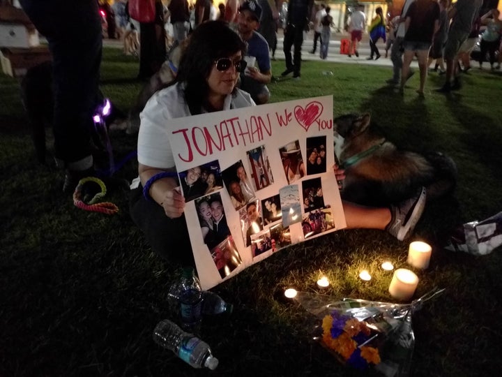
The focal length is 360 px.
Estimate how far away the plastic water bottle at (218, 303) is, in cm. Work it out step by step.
Endpoints: (202, 306), (232, 306)
Real span ≈ 15.1 cm
Span in the image = 232 - 202 = 30 px
Depth = focal length · real span / span in the image = 360 · 15.1 / 30 = 181.2 cm
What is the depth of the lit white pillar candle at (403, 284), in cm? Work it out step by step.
Endpoints: (409, 269), (398, 300)
Real span ≈ 17.3 cm
Span in the image = √((409 - 398)² + (300 - 269)²) = 33 px
Depth = focal length · real span / span in the image = 360 · 17.3 / 33 = 188.7 cm
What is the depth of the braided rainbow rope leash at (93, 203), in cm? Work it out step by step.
Endpoints: (74, 205), (116, 205)
Real span ≈ 30.3 cm
Span in the image = 116 - 74 = 42 px
Depth = focal length · real span / span in the image = 360 · 30.3 / 42 = 259.7 cm
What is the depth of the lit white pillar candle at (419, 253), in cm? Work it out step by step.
Endpoints: (419, 240), (419, 269)
Real span ≈ 17.2 cm
Span in the image = 269 - 240 = 29 px
Depth = focal length · real span / span in the image = 360 · 17.2 / 29 = 213.5 cm
